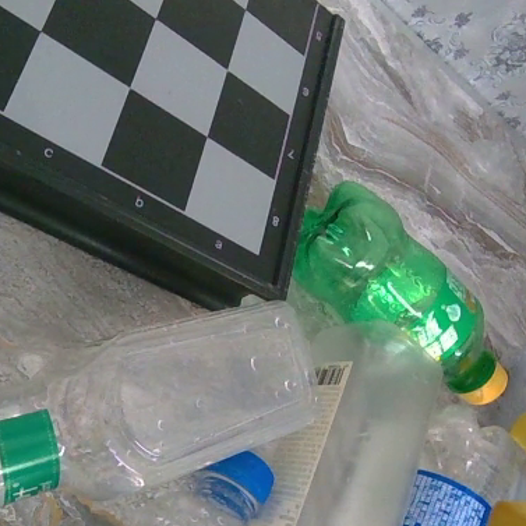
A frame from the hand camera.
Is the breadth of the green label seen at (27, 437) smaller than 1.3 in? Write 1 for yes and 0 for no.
1
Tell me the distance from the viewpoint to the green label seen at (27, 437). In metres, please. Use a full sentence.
The distance between the lens and the green label seen at (27, 437) is 0.18 m.
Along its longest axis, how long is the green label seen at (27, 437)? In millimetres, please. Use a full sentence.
In real life, the green label seen at (27, 437) is about 27 mm long.
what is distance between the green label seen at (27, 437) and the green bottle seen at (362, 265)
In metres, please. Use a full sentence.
From the green label seen at (27, 437) to the green bottle seen at (362, 265) it is 0.18 m.
